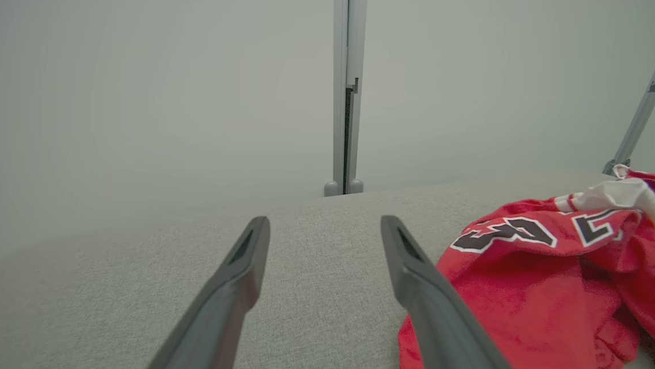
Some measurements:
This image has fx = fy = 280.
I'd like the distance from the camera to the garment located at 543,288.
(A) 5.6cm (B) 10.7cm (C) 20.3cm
(C) 20.3cm
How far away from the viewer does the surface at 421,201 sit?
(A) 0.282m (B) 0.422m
(B) 0.422m
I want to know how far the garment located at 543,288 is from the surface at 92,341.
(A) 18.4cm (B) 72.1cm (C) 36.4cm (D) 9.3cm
(C) 36.4cm
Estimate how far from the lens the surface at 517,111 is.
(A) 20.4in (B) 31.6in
(B) 31.6in
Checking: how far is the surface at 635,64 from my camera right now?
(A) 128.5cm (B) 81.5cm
(B) 81.5cm
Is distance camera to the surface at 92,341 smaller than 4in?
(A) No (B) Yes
(A) No
